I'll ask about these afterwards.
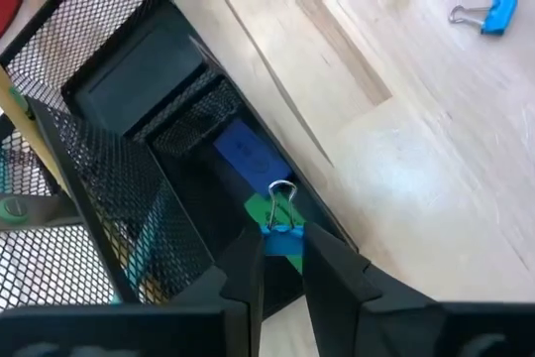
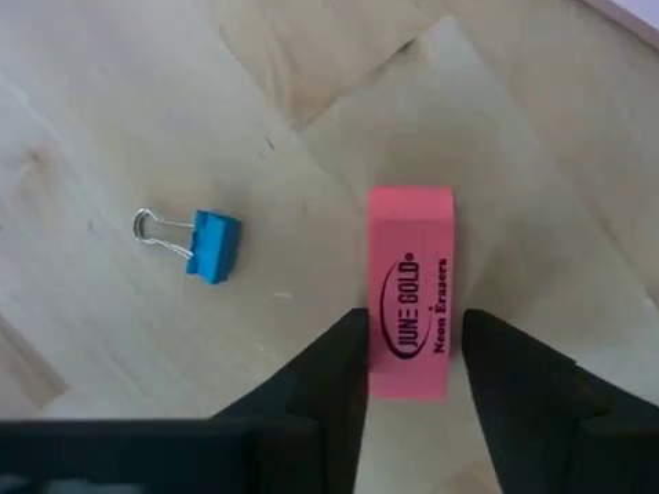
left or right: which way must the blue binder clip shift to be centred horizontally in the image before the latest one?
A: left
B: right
A
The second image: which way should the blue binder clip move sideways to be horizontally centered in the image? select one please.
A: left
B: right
B
